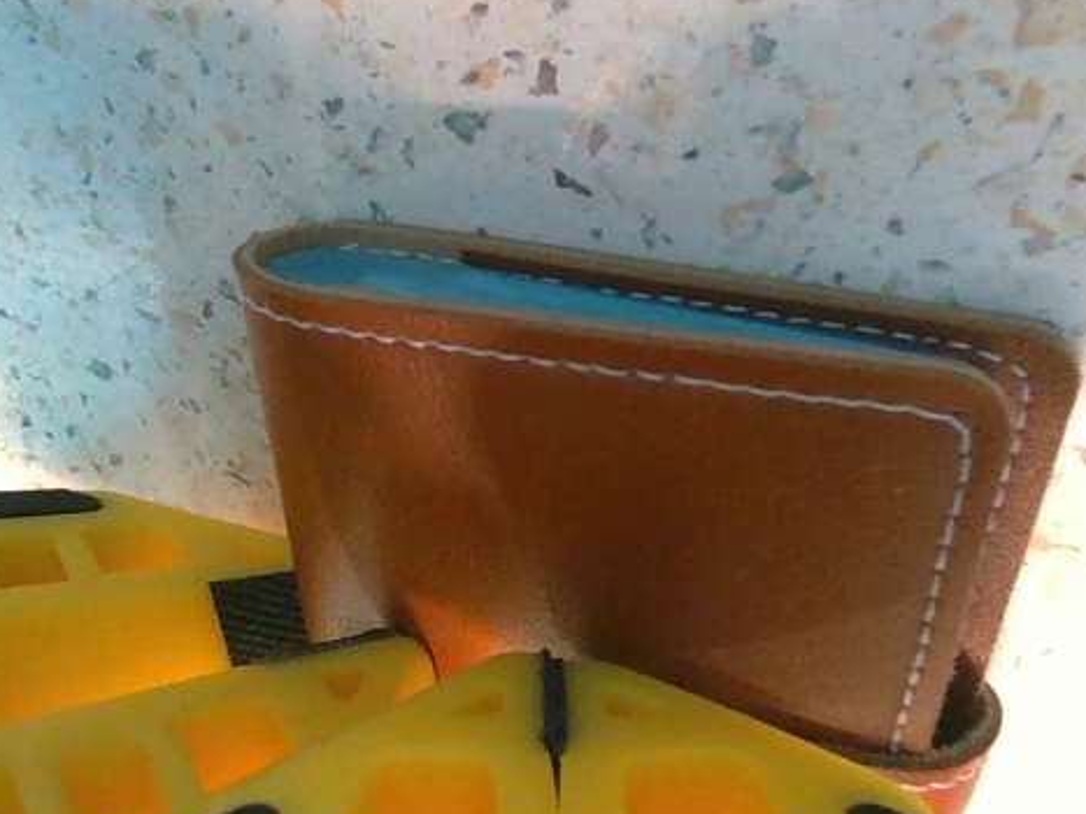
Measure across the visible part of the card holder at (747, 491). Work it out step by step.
True size ≈ 7.7 cm
Edges: (264, 391), (1018, 564)
Size in pixels = √((1018 - 264)² + (564 - 391)²) = 774 px
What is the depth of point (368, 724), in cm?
7.5
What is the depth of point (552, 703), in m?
0.079
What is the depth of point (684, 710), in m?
0.077
